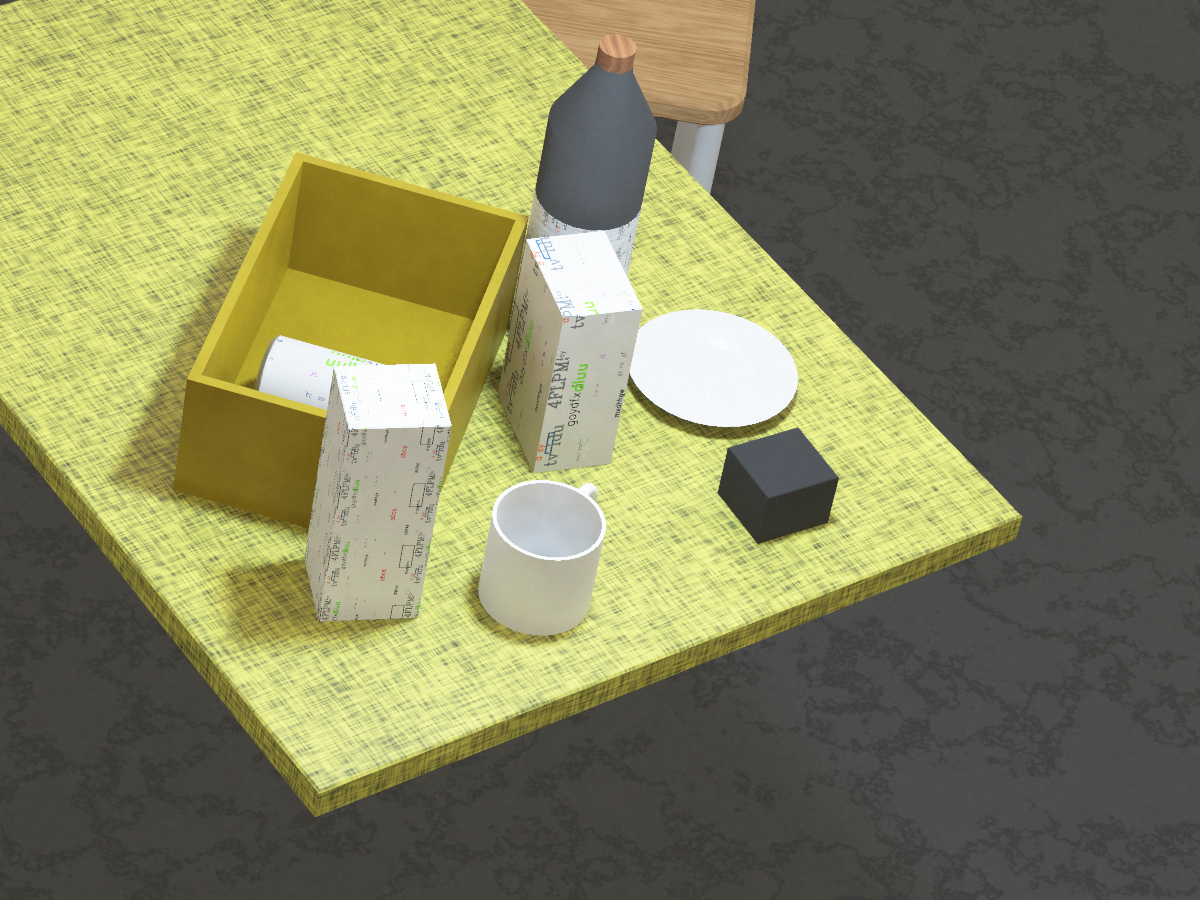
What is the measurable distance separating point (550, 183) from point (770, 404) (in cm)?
27.4

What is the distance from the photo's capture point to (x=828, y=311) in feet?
18.097

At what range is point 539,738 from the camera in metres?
4.957

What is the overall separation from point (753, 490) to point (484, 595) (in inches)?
9.67

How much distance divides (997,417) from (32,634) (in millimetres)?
1149

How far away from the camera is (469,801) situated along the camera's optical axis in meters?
4.878

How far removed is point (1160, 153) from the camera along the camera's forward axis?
5.822m

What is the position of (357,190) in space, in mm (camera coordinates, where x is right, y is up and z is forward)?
(-200, 214, 3994)

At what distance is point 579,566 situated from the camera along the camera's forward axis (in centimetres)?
375.7

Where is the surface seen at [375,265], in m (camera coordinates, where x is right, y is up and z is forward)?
(-0.187, 0.154, 4.042)

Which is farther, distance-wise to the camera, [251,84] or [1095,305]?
[1095,305]

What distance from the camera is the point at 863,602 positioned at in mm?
5175

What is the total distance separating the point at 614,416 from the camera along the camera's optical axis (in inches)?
154.17

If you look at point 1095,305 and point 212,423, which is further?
point 1095,305

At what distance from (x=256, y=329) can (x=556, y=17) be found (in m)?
1.173

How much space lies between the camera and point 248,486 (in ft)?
12.575

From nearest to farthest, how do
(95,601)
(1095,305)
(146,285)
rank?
1. (146,285)
2. (95,601)
3. (1095,305)

